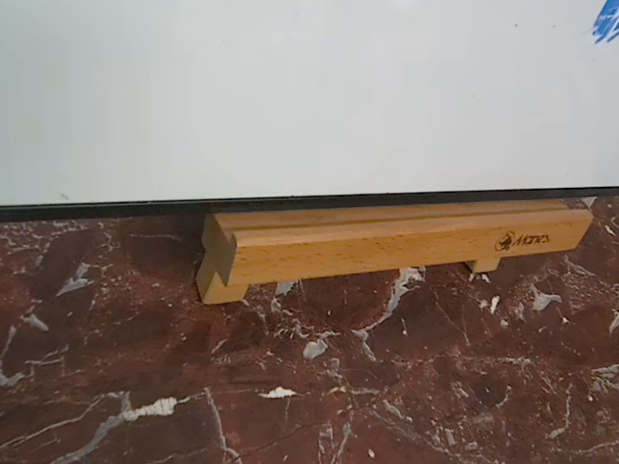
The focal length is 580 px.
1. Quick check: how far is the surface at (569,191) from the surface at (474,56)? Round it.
12 cm
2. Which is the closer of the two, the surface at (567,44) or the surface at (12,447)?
the surface at (12,447)
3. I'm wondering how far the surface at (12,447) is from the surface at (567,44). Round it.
25 cm
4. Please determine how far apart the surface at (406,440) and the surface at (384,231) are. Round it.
9 cm
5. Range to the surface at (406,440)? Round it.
26 cm
